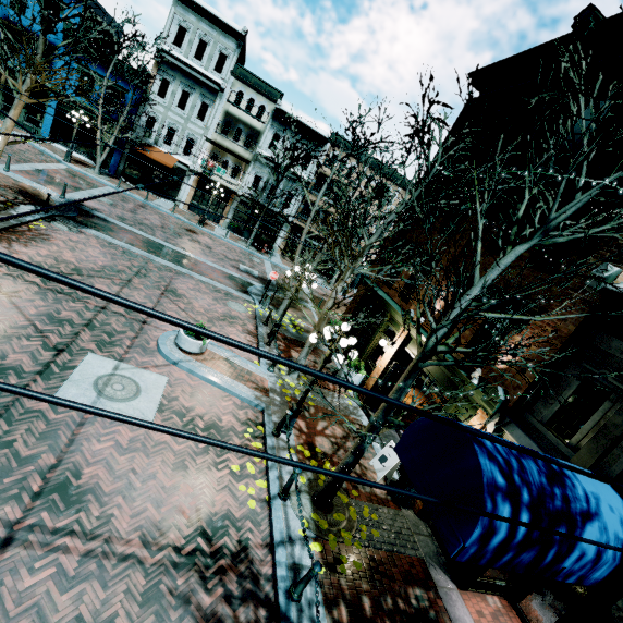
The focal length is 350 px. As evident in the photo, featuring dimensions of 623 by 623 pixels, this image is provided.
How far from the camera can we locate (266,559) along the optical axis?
6526mm

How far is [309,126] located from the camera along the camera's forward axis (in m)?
29.8

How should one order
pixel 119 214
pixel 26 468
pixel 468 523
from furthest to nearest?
pixel 119 214
pixel 26 468
pixel 468 523

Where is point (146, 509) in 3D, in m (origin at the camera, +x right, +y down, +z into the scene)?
(-3.00, 3.59, 6.27)

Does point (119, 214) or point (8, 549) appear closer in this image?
point (8, 549)

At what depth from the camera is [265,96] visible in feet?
95.5

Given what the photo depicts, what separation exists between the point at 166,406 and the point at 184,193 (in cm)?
2620

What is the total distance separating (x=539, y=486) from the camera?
4870 millimetres

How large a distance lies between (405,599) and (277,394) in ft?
20.6

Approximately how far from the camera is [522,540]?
4510 mm

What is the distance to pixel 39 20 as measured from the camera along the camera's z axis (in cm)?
2497

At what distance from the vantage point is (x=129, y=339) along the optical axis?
34.5 ft

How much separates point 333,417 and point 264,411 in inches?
112

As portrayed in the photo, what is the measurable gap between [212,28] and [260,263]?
17.9m

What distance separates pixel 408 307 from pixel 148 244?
45.6ft

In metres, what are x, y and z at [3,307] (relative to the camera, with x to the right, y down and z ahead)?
(-8.01, -0.09, 9.08)

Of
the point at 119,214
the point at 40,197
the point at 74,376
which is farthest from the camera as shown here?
the point at 119,214

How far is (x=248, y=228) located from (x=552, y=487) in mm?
30460

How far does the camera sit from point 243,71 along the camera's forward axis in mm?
28245

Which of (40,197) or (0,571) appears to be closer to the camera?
(0,571)

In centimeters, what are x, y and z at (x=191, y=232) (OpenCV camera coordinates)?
(-874, -569, 2539)

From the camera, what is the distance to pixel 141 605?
5013 millimetres

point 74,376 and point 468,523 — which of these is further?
point 74,376
